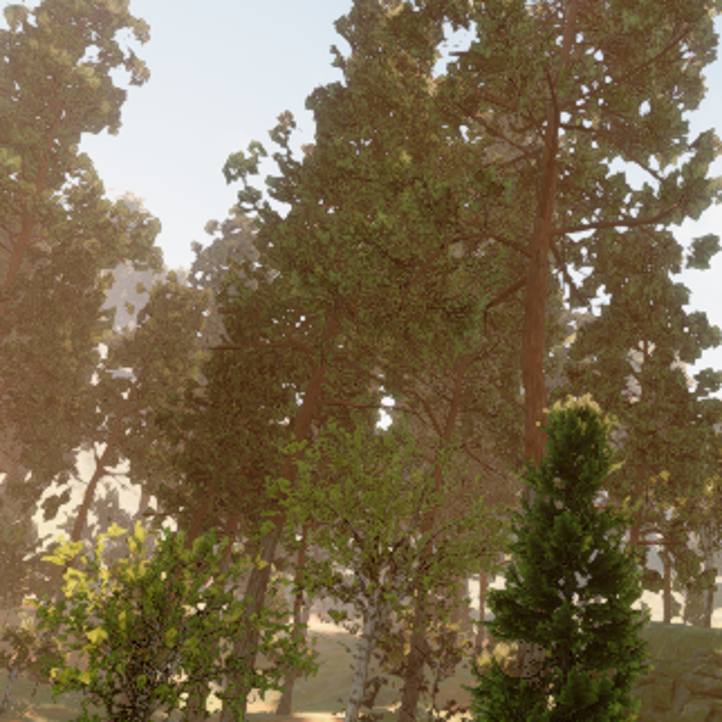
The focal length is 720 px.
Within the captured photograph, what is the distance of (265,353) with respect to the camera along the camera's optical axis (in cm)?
4438

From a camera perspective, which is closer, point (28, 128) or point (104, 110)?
point (28, 128)

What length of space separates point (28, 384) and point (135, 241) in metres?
14.0

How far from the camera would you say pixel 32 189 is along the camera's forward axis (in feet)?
189

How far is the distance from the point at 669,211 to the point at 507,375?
1590cm

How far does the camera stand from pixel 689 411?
33997 mm

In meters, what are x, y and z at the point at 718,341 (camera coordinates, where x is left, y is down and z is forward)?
(-18.97, -1.06, 35.04)

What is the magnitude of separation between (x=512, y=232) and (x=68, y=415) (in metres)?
35.3

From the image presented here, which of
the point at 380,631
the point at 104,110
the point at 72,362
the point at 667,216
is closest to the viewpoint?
the point at 667,216

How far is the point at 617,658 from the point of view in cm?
1553

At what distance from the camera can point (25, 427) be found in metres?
60.0

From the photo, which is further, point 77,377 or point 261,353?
point 77,377

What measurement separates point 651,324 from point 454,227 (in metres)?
11.5

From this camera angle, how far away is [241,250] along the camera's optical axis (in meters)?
79.2

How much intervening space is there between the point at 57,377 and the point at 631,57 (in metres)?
44.5

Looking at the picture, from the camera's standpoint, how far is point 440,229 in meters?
32.0

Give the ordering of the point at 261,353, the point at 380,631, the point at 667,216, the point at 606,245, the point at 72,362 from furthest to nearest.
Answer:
1. the point at 72,362
2. the point at 261,353
3. the point at 606,245
4. the point at 380,631
5. the point at 667,216

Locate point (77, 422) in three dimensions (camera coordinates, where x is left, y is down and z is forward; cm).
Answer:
(2054, 455, 5965)

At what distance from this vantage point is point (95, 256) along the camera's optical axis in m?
59.0

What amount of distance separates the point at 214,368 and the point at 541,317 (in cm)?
2032

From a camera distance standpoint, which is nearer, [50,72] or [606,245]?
[606,245]

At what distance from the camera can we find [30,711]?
152ft

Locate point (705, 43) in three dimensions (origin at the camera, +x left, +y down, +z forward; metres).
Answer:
(-18.22, -16.88, 34.95)
